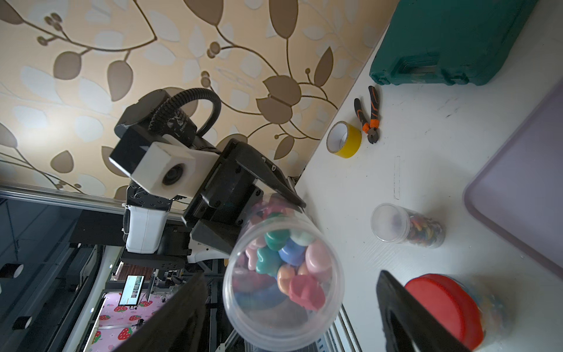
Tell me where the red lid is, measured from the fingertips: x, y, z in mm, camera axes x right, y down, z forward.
(164, 71, 123)
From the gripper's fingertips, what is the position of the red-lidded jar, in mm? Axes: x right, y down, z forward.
(175, 73, 106)
